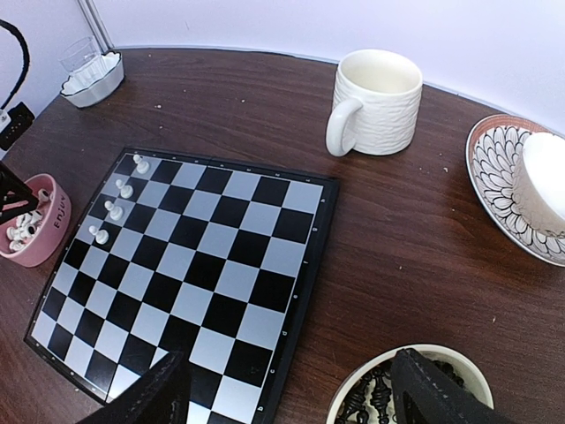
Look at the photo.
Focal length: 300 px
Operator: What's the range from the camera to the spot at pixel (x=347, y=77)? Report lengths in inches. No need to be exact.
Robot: 12in
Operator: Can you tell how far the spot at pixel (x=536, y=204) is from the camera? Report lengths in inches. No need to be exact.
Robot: 8in
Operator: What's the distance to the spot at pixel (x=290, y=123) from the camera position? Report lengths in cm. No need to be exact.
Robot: 37cm
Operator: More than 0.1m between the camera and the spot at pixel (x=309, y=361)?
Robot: Yep
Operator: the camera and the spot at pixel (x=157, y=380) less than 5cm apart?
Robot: Nope
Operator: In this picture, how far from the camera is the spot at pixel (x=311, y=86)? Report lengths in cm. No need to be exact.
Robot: 41cm
